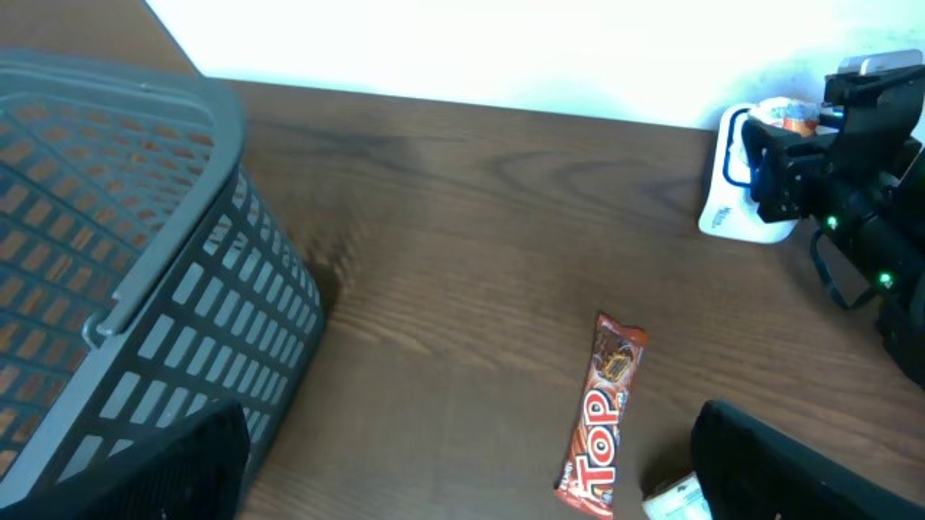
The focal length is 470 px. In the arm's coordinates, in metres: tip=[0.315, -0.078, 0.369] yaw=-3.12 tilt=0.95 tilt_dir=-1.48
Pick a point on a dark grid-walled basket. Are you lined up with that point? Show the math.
Dark grid-walled basket: pixel (162, 319)
Where the gripper would land, going straight down: (502, 492)
Error right in the picture ≈ -0.195 m
Error up in the picture ≈ 0.082 m
Picture right, in the arm's axes = (cos(yaw), sin(yaw)) = (cos(-3.12), sin(-3.12)) = (-1.000, -0.022)
Picture up, in the arm's axes = (-sin(yaw), cos(yaw)) = (0.022, -1.000)
Move = error right × picture right + error up × picture up = -0.195 × (-1.000, -0.022) + 0.082 × (0.022, -1.000) = (0.197, -0.078) m
Goal = tip + move = (0.315, -0.078) + (0.197, -0.078) = (0.512, -0.156) m
Length of the move = √(0.197² + (-0.078)²) = 0.212 m
Lined up (within 0.02 m)? 0.212 ≥ 0.02, so no
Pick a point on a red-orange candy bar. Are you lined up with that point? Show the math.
Red-orange candy bar: pixel (588, 468)
Where the gripper would land, going straight down: (502, 492)
Error right in the picture ≈ 0.076 m
Error up in the picture ≈ 0.018 m
Picture right, in the arm's axes = (cos(yaw), sin(yaw)) = (cos(-3.12), sin(-3.12)) = (-1.000, -0.022)
Picture up, in the arm's axes = (-sin(yaw), cos(yaw)) = (0.022, -1.000)
Move = error right × picture right + error up × picture up = 0.076 × (-1.000, -0.022) + 0.018 × (0.022, -1.000) = (-0.076, -0.020) m
Goal = tip + move = (0.315, -0.078) + (-0.076, -0.020) = (0.239, -0.098) m
Length of the move = √((-0.076)² + (-0.020)²) = 0.079 m
Lined up (within 0.02 m)? 0.079 ≥ 0.02, so no
